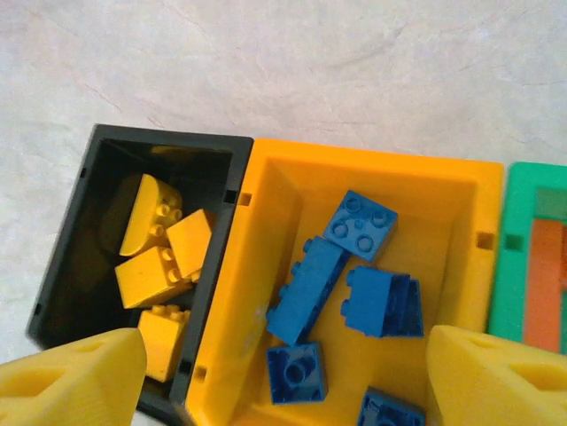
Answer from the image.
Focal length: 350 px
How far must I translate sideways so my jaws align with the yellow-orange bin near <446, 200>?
0.083 metres to the right
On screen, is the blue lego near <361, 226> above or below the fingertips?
above
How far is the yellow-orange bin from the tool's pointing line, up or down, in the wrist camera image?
0.001 metres up
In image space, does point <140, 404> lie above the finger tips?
no
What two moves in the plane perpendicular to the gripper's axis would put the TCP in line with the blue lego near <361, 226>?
0.044 metres to the right / 0.020 metres down
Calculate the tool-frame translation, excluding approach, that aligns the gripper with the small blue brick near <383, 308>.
0.049 metres to the right / 0.044 metres down
